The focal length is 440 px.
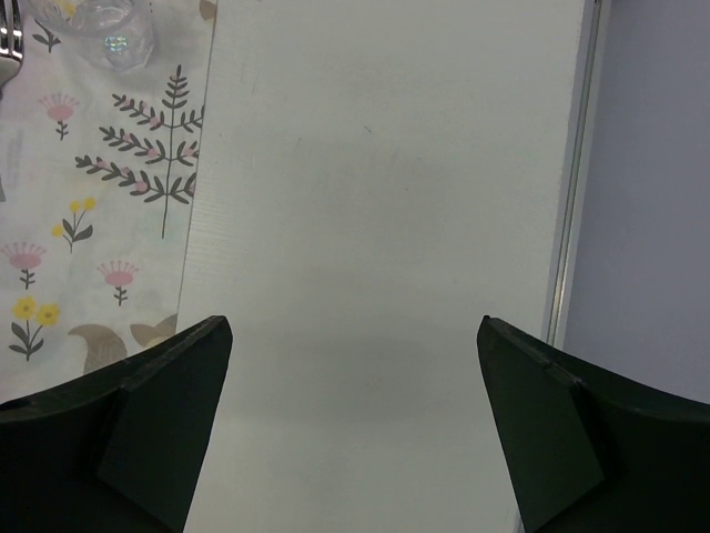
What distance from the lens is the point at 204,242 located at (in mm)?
304

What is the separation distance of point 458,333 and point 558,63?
9.83 inches

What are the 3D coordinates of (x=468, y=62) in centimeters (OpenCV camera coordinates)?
(9.6, -16.5, 35.5)

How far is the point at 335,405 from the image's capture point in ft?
1.081

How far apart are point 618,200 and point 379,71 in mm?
241

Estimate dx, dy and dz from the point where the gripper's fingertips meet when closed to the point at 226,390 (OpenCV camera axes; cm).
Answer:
(-8.8, 6.8, 16.0)

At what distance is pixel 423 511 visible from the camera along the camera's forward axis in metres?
0.348

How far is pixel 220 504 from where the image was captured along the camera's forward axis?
30.8 centimetres

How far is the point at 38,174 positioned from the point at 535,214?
37.0cm

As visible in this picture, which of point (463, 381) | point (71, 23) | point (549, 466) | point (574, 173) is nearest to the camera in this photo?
point (549, 466)

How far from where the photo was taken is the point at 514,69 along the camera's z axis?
36.5 centimetres

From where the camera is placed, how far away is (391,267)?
339mm

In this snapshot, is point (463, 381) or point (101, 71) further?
point (463, 381)

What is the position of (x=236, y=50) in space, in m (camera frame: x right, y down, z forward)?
(-0.081, -0.152, 0.309)

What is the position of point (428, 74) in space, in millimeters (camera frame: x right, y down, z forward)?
(62, -151, 346)

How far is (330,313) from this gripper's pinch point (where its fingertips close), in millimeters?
180

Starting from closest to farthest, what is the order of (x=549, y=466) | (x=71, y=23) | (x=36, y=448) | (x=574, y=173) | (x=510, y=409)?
(x=36, y=448), (x=549, y=466), (x=510, y=409), (x=71, y=23), (x=574, y=173)

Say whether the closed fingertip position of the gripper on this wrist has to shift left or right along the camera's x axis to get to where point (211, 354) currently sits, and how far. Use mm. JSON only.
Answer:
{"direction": "left", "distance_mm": 42}

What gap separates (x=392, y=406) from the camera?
1.118 ft

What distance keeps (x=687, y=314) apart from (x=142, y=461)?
38.1 centimetres

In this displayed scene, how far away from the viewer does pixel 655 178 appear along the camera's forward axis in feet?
1.187

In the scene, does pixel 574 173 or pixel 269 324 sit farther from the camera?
pixel 574 173

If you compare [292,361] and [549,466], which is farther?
[292,361]

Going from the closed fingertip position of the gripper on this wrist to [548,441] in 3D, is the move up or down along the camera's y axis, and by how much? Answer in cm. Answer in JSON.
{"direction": "down", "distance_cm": 1.7}

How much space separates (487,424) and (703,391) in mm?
155

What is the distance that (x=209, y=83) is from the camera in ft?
0.997

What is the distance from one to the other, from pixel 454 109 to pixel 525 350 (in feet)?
0.945
